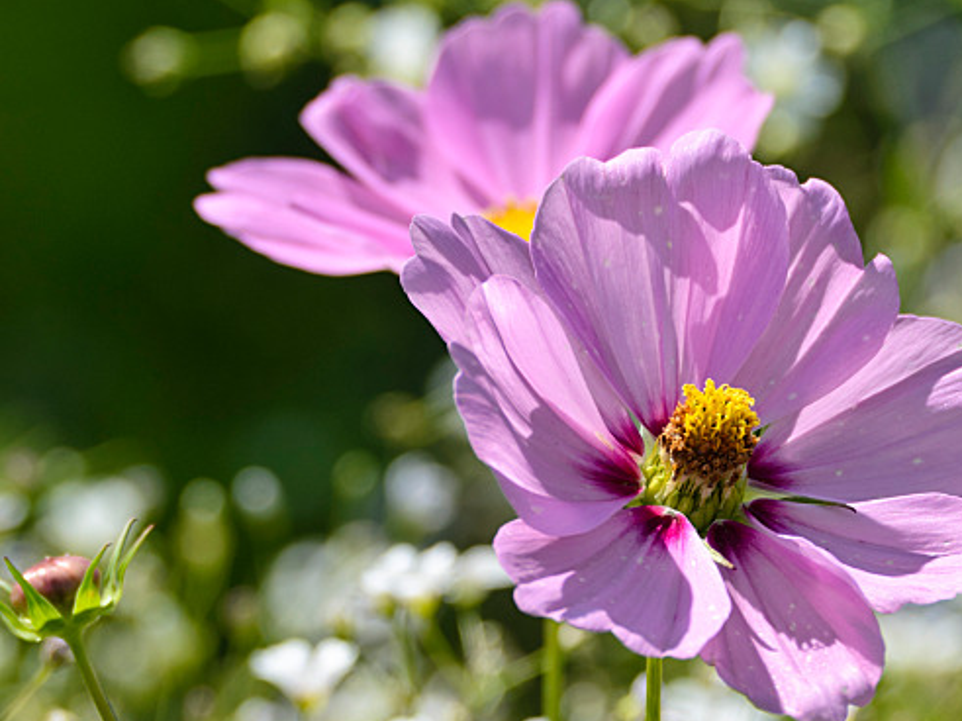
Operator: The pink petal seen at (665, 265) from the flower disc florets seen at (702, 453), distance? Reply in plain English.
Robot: That's roughly 21 mm.
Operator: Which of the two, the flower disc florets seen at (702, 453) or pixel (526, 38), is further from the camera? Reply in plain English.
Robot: Pixel (526, 38) is deeper.
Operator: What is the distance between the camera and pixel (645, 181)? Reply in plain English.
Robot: 275 mm.
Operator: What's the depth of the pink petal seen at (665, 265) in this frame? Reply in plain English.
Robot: Approximately 280 mm.
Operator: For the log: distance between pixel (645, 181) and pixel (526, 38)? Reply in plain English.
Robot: Somewhere around 76 mm.
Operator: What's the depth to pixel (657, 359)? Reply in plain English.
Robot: The camera is 287 mm from pixel (657, 359).
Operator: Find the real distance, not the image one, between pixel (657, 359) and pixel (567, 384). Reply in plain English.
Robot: approx 14 mm
